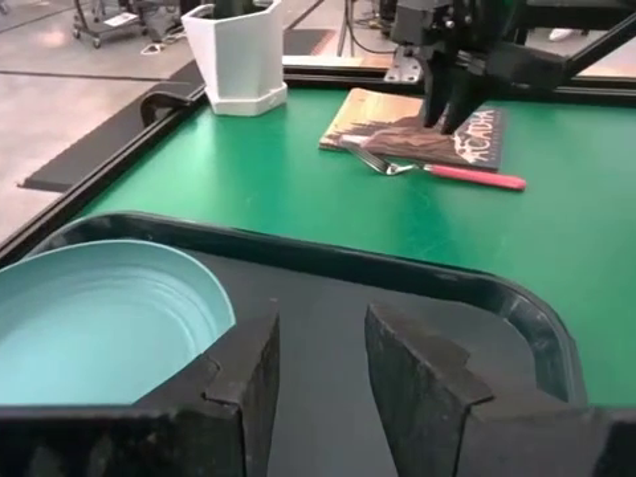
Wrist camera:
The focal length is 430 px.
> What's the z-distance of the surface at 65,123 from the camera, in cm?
259.0 cm.
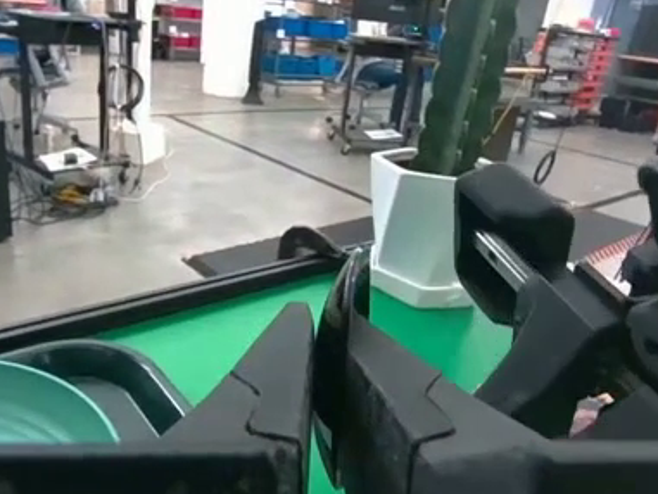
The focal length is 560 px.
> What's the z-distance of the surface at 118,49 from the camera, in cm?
306.8 cm.
